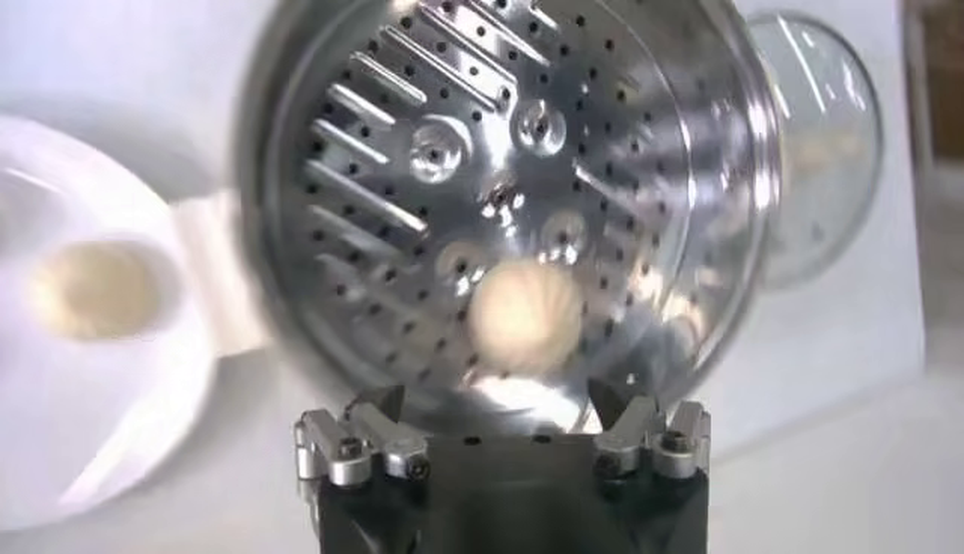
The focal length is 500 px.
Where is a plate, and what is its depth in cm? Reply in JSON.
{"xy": [101, 401], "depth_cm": 40.9}
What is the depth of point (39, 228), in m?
0.38
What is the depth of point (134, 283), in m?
0.39
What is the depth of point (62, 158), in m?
0.37
